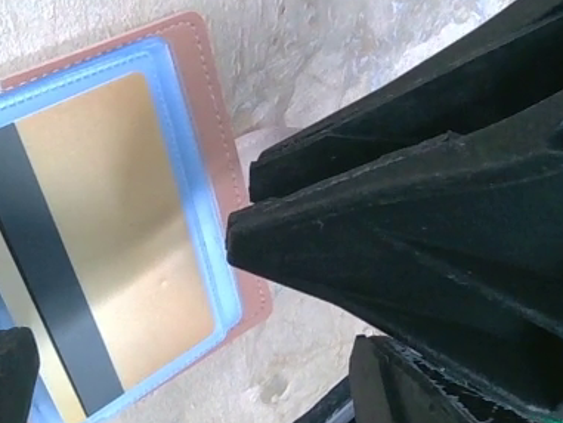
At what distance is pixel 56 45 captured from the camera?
0.512 feet

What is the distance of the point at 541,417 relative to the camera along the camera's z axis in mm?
133

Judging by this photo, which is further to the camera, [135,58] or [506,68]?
[135,58]

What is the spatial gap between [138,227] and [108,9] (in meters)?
0.06

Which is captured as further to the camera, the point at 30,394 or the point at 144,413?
the point at 144,413

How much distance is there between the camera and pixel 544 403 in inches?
5.19

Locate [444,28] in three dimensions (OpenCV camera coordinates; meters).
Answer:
(0.061, -0.069, 0.249)

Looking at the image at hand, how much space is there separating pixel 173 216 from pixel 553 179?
106 mm

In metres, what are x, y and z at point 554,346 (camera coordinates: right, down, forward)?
(0.056, 0.028, 0.136)

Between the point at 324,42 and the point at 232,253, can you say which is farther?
the point at 324,42

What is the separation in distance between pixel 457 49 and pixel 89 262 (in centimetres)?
10.6

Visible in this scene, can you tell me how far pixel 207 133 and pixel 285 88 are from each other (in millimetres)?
34

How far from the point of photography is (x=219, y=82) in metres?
0.19

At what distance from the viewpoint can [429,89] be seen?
0.470ft

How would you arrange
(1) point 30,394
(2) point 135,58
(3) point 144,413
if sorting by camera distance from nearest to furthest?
1. (1) point 30,394
2. (2) point 135,58
3. (3) point 144,413

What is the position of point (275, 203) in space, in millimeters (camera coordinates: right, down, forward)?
(-2, -2, 141)

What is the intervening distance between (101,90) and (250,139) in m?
0.06

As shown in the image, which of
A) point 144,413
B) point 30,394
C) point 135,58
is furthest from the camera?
point 144,413

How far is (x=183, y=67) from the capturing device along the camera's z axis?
0.18 meters

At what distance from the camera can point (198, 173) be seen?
18.8 cm

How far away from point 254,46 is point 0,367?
0.395 feet

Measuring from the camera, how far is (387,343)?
13.4cm

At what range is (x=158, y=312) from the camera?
191mm
